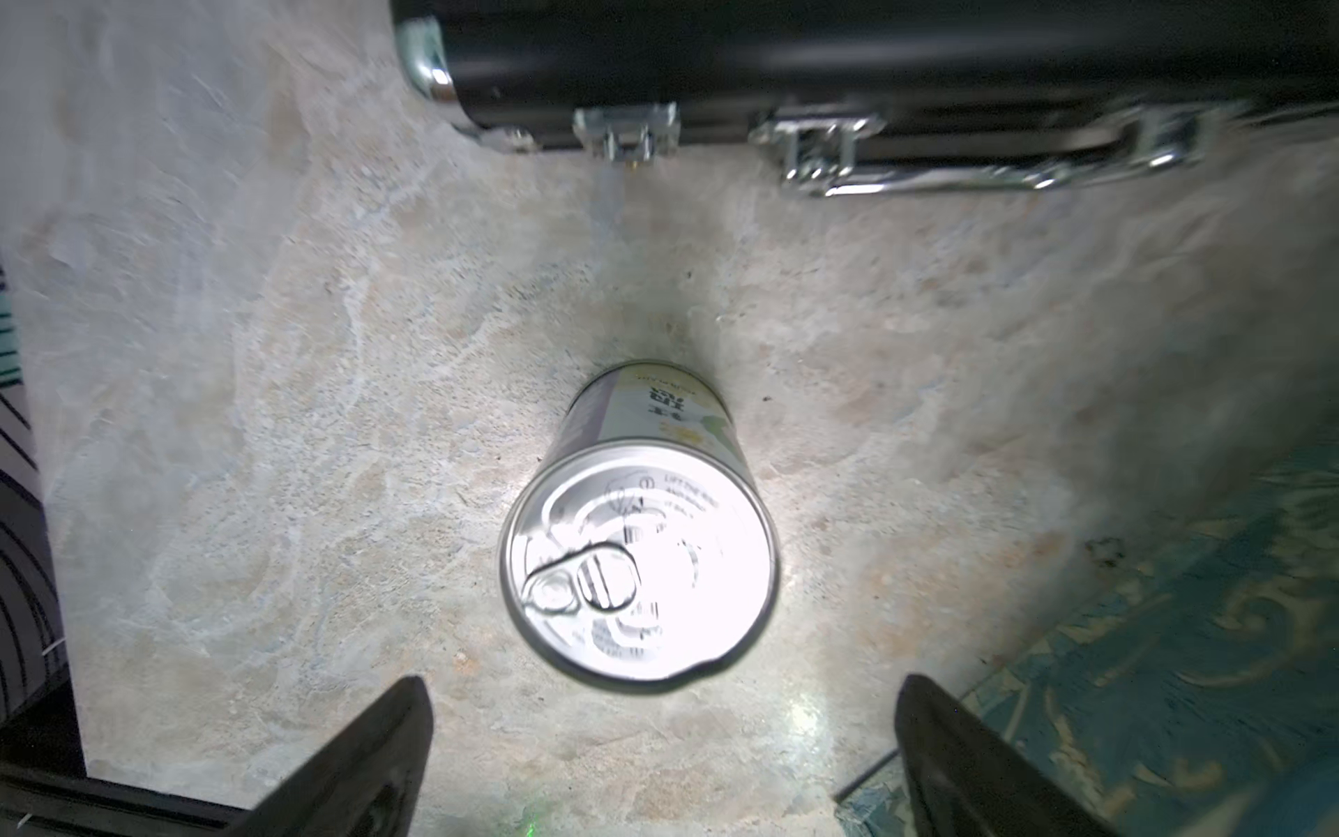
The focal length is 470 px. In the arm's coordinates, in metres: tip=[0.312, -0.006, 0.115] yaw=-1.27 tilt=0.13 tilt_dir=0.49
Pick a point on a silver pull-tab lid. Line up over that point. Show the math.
Silver pull-tab lid: pixel (641, 538)
Going straight down, the gripper lands at: (664, 585)
Error right in the picture ≈ -0.005 m
Error up in the picture ≈ 0.013 m
Picture right, in the arm's axes = (cos(yaw), sin(yaw)) = (cos(-1.27), sin(-1.27)) = (0.296, -0.955)
Picture up, in the arm's axes = (-sin(yaw), cos(yaw)) = (0.955, 0.296)
Move = error right · picture right + error up · picture up = -0.005 · (0.296, -0.955) + 0.013 · (0.955, 0.296) = (0.011, 0.009) m
Target = tip + move = (0.312, -0.006) + (0.011, 0.009) = (0.323, 0.003) m
Distance to move = √(0.011² + 0.009²) = 0.014 m
Lined up already (within 0.02 m)? 0.014 < 0.02, so yes
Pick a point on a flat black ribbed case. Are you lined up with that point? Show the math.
Flat black ribbed case: pixel (870, 63)
Going straight down, the gripper lands at: (664, 585)
Error right in the picture ≈ 0.047 m
Error up in the picture ≈ 0.116 m
Picture right, in the arm's axes = (cos(yaw), sin(yaw)) = (cos(-1.27), sin(-1.27)) = (0.296, -0.955)
Picture up, in the arm's axes = (-sin(yaw), cos(yaw)) = (0.955, 0.296)
Move = error right · picture right + error up · picture up = 0.047 · (0.296, -0.955) + 0.116 · (0.955, 0.296) = (0.125, -0.011) m
Target = tip + move = (0.312, -0.006) + (0.125, -0.011) = (0.437, -0.017) m
Distance to move = √(0.125² + (-0.011)²) = 0.125 m
Lined up (within 0.02 m)? 0.125 ≥ 0.02, so no
